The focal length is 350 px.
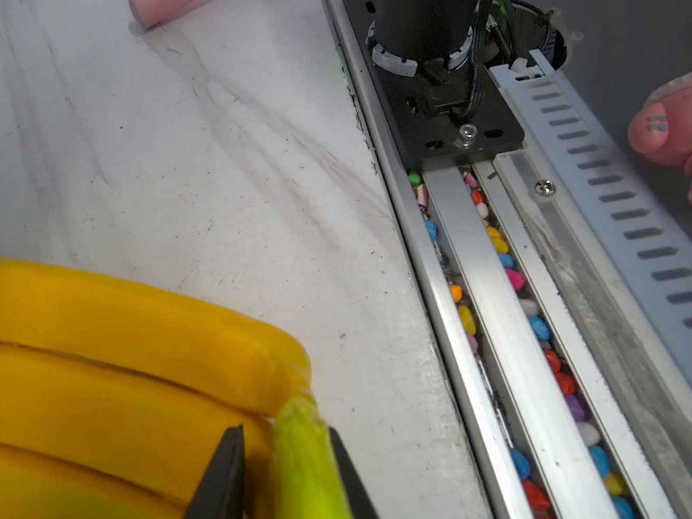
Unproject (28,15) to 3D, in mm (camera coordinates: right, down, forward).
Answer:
(-322, -233, 300)

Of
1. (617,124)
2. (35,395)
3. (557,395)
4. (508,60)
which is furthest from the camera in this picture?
(508,60)

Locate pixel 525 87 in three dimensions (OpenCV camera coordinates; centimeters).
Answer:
(11.6, -10.7, 25.8)

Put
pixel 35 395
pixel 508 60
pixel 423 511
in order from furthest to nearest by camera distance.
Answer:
pixel 508 60 > pixel 423 511 > pixel 35 395

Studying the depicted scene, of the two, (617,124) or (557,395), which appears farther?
(617,124)

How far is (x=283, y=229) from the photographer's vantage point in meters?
0.200

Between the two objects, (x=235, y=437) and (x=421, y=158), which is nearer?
(x=235, y=437)

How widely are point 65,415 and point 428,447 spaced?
5.61 inches

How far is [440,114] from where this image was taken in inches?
9.18

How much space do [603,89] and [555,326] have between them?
0.163 m

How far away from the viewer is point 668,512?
0.517 ft

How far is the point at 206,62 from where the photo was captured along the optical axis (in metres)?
0.268

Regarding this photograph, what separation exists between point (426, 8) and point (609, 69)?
136 millimetres

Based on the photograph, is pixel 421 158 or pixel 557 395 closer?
pixel 557 395

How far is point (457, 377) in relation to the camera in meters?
0.175

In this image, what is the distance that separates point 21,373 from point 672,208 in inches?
12.32

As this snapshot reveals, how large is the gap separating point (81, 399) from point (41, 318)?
34mm

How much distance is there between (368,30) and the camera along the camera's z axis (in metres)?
0.278

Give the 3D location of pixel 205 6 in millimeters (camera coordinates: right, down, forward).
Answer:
(-131, -220, 304)

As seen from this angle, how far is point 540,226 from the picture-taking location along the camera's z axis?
0.685 feet

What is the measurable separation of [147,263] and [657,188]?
0.283m

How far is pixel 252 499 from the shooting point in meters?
0.108

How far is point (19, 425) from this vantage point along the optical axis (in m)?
0.110
